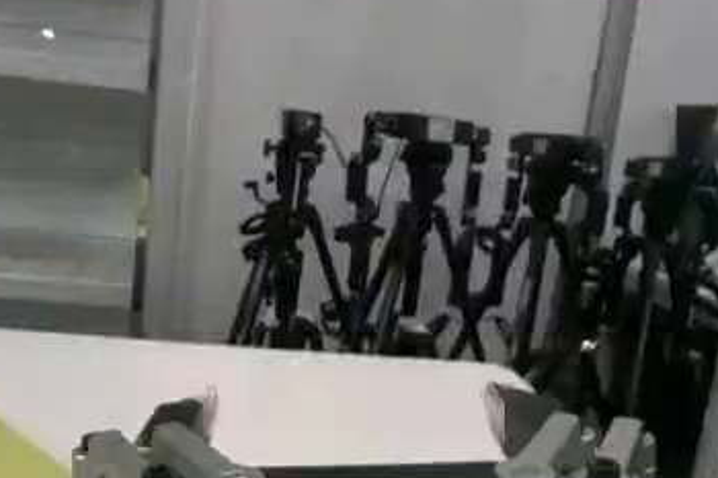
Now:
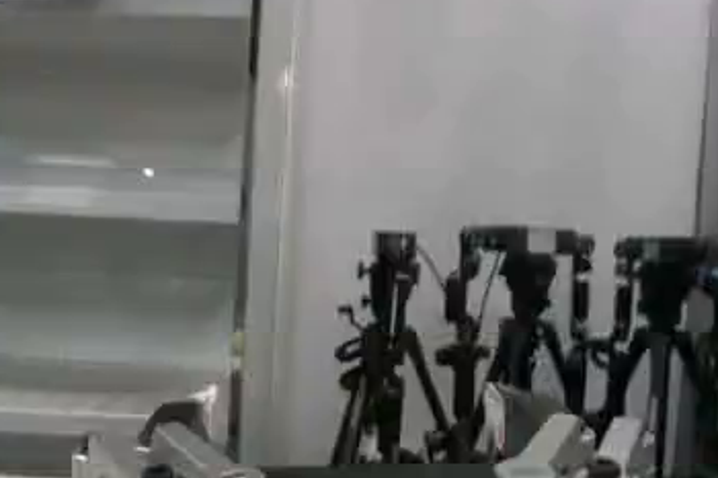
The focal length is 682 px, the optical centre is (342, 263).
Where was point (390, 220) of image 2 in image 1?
[296, 96]
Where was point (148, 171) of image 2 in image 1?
[48, 32]
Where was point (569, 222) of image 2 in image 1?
[467, 113]
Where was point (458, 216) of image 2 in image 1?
[364, 100]
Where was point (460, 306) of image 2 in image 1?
[361, 188]
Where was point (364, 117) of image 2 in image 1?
out of view
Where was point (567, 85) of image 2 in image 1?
out of view
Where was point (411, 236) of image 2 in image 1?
[317, 117]
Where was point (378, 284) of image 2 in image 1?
[283, 161]
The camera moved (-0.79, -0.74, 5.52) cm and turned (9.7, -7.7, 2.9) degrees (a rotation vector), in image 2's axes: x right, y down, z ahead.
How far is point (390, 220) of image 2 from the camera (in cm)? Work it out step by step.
In image 1: (296, 96)
Lens distortion: small
Corrected for the turn = (296, 96) rotated by (-9.7, 7.7, -2.9) degrees = (383, 215)
Disparity in x = 383 - 390 = -7 px, too small to triangulate
Depth ≈ 167.6 cm
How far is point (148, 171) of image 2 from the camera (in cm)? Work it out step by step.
In image 1: (48, 32)
Lens distortion: small
Corrected for the turn = (48, 32) rotated by (-9.7, 7.7, -2.9) degrees = (153, 174)
Disparity in x = 153 - 148 = 5 px, too small to triangulate
Depth ≈ 151.4 cm
